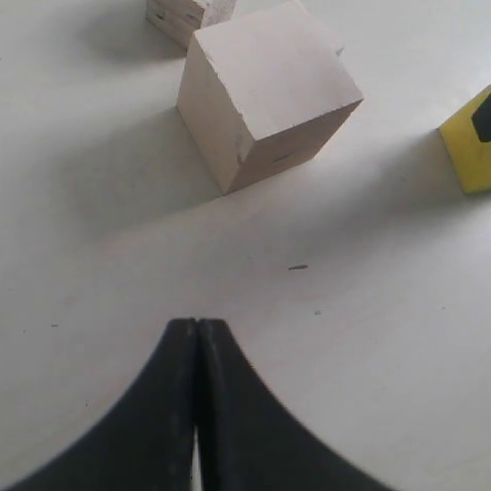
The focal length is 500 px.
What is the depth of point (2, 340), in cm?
29.9
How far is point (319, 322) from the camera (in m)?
0.335
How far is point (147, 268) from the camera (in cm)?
32.8
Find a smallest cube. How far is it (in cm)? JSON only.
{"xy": [490, 166], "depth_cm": 36.3}
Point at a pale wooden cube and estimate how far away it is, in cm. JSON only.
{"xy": [267, 89], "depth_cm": 29.7}
